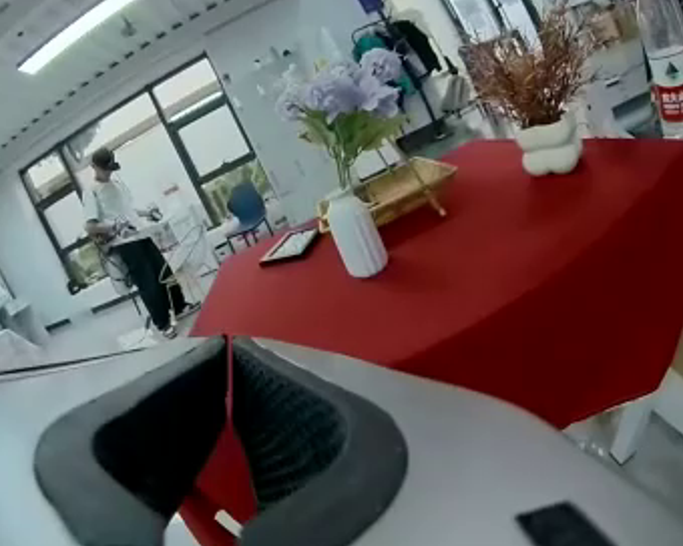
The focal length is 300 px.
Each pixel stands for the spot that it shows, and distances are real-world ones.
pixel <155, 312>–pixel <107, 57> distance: 2.9 m
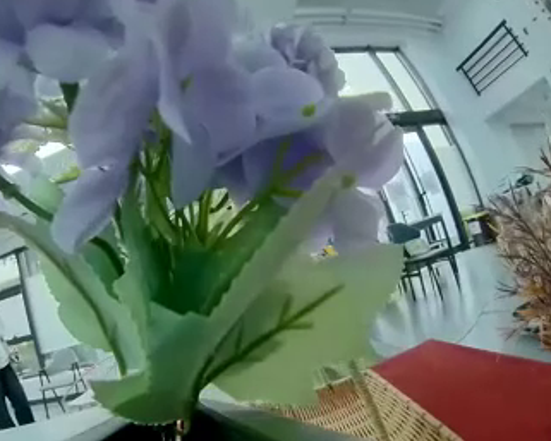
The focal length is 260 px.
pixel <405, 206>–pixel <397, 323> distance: 2.2 m
